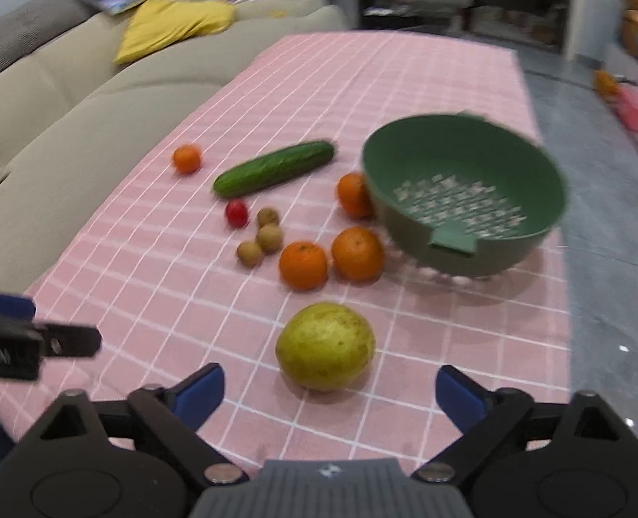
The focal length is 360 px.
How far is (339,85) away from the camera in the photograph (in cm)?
64.5

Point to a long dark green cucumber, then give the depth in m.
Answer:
[274, 168], 0.425 m

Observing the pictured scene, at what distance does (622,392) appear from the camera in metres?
0.56

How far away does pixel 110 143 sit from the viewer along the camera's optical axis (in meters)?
0.63

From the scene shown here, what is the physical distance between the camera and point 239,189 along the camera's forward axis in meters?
0.42

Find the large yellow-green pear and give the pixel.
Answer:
(325, 347)

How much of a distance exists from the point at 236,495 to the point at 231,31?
55.68 inches

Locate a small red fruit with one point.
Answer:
(236, 213)

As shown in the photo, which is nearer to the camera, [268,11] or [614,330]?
[614,330]

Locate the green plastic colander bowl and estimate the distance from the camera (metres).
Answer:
[462,199], 0.393 metres

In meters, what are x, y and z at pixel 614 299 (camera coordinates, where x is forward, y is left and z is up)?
(0.717, -0.777, -0.091)

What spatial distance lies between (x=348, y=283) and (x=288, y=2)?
1.51m

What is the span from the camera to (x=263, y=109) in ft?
1.99

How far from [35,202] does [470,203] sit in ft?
2.42

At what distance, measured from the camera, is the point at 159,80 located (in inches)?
34.35

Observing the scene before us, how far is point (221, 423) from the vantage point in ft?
0.84

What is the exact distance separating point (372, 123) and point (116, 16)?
4.417ft

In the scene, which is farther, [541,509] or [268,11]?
[268,11]

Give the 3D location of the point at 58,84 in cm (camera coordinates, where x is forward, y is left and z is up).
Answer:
(92.0, 91.9, 63.2)

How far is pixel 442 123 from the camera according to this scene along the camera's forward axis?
37.3 centimetres

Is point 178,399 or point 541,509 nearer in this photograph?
point 541,509
